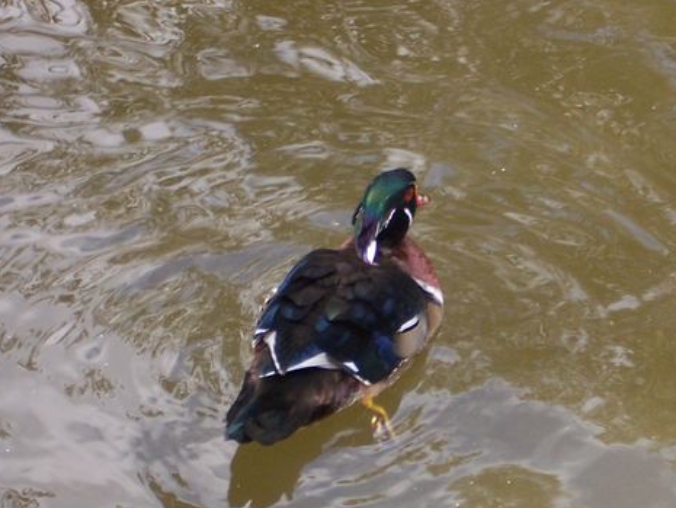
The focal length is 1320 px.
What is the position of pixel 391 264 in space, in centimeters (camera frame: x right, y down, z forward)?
(24, 5, 596)

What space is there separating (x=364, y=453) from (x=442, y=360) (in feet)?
2.28

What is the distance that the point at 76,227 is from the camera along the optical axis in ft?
20.3

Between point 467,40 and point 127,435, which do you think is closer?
point 127,435

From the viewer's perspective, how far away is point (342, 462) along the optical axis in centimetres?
529

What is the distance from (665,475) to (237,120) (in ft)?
9.88

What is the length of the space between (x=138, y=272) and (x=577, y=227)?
2.10m

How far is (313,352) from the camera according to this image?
207 inches

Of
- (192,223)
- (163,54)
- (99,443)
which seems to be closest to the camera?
(99,443)

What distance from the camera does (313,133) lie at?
696 centimetres

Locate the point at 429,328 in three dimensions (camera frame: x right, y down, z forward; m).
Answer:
(0.41, 0.33, 5.92)

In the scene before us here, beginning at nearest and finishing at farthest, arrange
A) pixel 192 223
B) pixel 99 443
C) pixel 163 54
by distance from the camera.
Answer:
pixel 99 443 < pixel 192 223 < pixel 163 54

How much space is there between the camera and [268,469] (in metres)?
5.20

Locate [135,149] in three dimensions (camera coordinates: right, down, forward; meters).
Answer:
(-1.03, -0.54, 6.76)

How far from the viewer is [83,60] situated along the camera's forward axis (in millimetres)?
7486

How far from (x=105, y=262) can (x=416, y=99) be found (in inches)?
83.9

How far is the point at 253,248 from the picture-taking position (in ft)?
20.3

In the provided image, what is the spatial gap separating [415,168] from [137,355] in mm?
1994

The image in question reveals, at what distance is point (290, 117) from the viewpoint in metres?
7.08

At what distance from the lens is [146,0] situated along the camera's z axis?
8.12m

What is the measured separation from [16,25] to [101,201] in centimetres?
194
